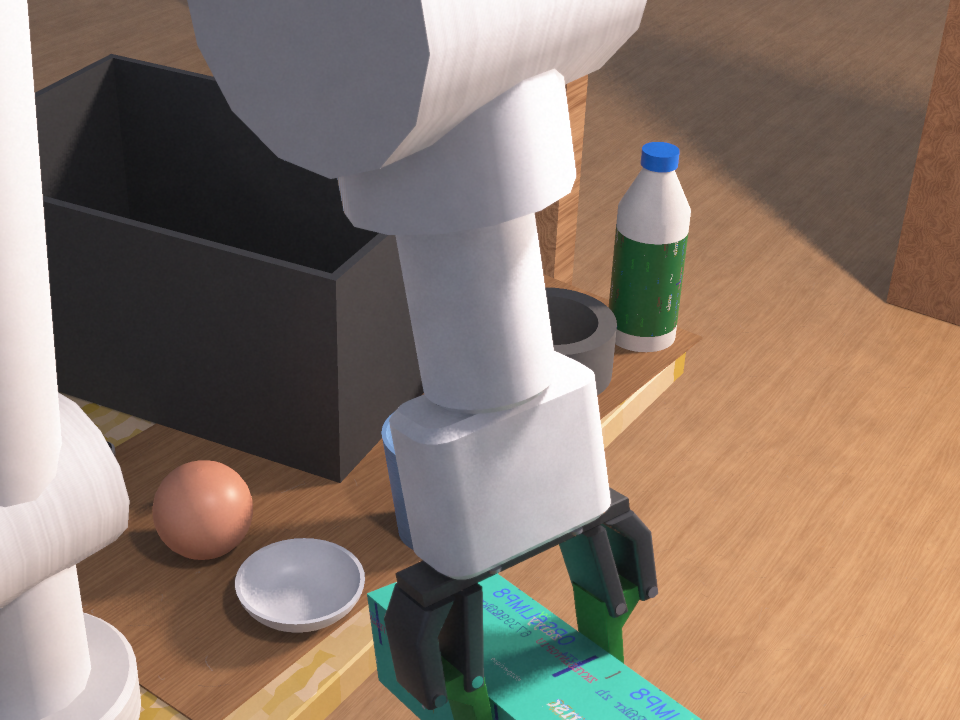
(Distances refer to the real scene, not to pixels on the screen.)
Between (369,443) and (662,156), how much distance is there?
32.4cm

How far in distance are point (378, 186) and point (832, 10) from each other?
445.5cm

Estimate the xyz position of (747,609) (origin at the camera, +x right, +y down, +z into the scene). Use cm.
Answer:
(41.1, 38.3, 225.5)

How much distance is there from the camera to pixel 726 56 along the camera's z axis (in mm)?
4239

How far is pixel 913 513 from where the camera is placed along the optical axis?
2470mm

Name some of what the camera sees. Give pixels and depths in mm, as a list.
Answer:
- ball [202, 510]: 957 mm
- bowl [300, 584]: 974 mm

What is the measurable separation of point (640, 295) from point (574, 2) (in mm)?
804

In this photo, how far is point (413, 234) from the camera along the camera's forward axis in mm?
431

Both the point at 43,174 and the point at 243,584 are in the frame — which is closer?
the point at 243,584

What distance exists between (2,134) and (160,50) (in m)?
3.652

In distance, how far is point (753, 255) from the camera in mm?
3223

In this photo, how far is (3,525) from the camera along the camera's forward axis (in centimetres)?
73.8

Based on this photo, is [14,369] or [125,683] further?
[125,683]

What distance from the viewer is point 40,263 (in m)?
0.690

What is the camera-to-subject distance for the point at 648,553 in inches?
20.94

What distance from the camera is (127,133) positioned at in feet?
4.397

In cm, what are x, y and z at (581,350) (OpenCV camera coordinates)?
(7.9, -0.7, 114.8)
